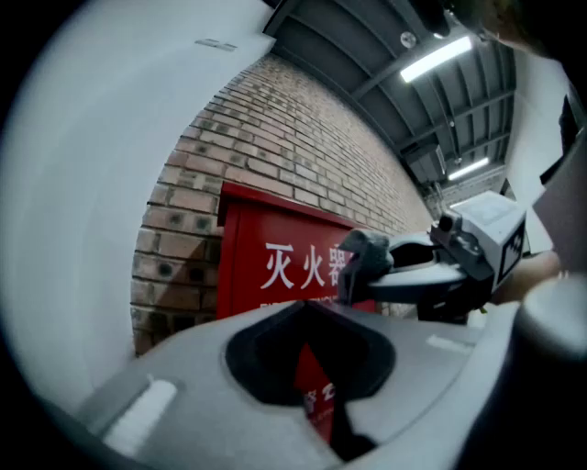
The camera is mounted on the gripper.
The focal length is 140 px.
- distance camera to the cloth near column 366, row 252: 0.094 meters
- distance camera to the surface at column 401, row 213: 1.259 meters
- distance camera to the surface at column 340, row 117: 1.075 meters
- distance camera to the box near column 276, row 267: 0.183 meters
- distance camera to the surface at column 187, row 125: 0.320 meters
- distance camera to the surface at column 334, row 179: 0.674 meters
